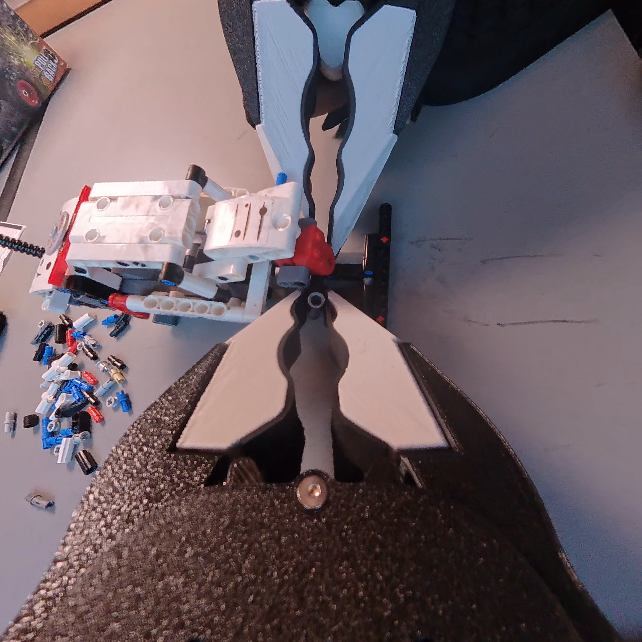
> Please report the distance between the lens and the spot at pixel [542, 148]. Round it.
16 centimeters
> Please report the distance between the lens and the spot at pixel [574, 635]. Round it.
4 centimeters
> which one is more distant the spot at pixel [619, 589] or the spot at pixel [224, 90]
The spot at pixel [224, 90]
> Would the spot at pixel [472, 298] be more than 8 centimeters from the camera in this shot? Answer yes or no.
Yes
